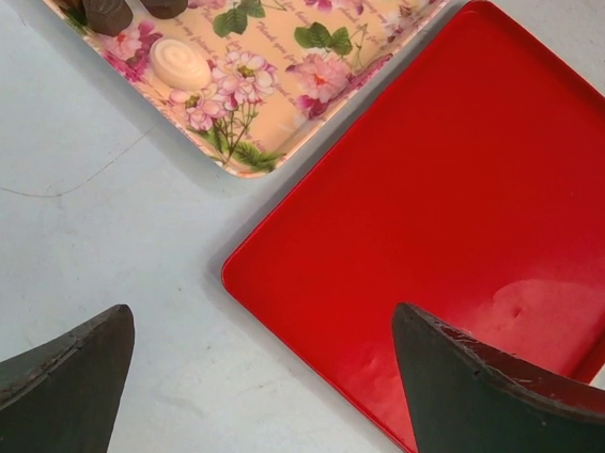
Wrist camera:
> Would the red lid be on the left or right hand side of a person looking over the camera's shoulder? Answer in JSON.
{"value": "right"}
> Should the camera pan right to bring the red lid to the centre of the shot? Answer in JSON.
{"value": "yes"}
